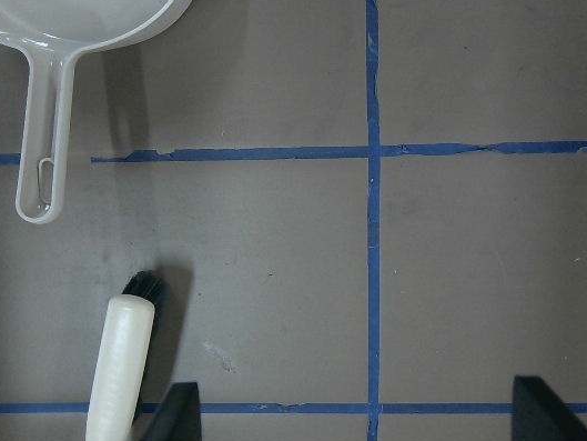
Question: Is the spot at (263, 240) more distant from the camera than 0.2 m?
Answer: Yep.

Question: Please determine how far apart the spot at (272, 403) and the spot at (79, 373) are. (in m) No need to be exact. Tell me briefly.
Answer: ~0.19 m

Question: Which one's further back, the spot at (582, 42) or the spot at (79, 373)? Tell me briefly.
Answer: The spot at (79, 373) lies farther out.

